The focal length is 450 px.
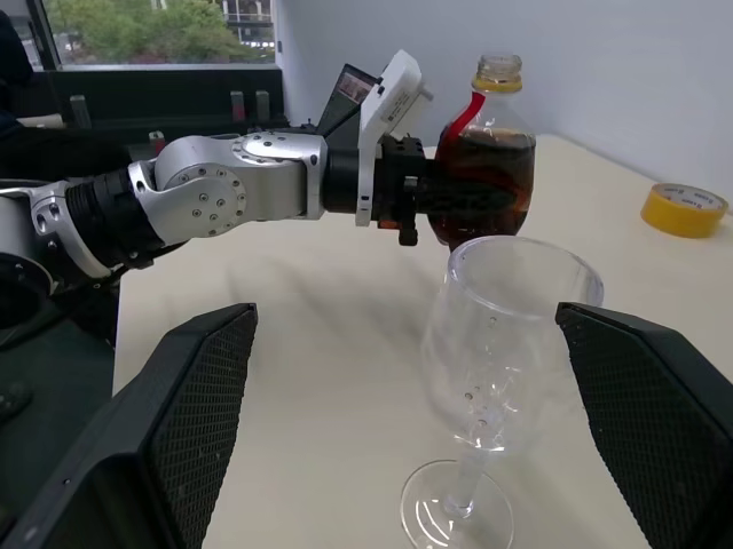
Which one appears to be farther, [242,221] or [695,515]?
[242,221]

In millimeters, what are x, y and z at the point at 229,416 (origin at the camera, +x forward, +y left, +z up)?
(85, 25, -27)

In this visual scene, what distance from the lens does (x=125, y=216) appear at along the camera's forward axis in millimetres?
288

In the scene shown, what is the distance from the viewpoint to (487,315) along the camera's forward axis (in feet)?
0.538

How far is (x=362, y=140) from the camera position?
296mm

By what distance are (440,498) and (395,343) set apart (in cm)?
13.2

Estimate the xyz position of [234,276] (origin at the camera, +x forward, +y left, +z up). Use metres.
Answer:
(0.442, 0.122, 0.000)

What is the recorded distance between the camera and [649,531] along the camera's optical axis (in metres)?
0.071

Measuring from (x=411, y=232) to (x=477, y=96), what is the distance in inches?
4.19

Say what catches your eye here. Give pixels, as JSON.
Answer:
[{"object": "window", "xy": [150, 28]}]

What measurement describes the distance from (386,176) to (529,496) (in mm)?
225

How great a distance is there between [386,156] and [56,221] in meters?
0.216

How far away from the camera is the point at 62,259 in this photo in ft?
0.941

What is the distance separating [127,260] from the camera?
0.307 m

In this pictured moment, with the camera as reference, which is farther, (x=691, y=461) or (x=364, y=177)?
(x=364, y=177)

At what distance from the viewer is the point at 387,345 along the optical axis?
373 millimetres

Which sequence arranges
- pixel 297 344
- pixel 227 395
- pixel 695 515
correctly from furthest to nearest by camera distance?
pixel 297 344, pixel 227 395, pixel 695 515

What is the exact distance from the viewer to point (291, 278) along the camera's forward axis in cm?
44.4
